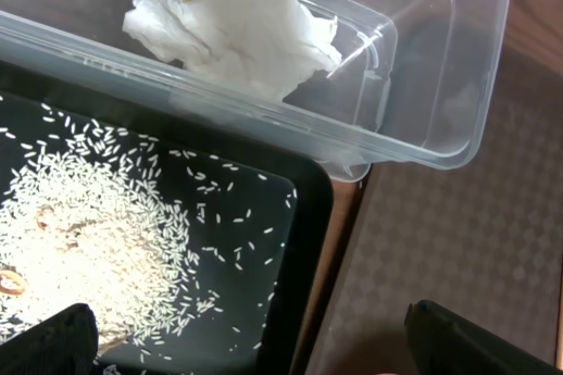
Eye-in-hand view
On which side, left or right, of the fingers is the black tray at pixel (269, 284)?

right

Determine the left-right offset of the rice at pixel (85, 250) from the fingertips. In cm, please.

left 10.9 centimetres

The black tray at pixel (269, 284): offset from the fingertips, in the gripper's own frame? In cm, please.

right 1.5 centimetres, down 10.2 centimetres, forward 13.7 centimetres

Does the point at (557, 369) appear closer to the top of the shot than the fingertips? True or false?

false

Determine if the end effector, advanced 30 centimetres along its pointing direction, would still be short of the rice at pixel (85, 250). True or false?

false

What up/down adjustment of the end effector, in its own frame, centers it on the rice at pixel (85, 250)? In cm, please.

down 6.4 centimetres

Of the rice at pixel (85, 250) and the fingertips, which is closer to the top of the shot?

the rice at pixel (85, 250)

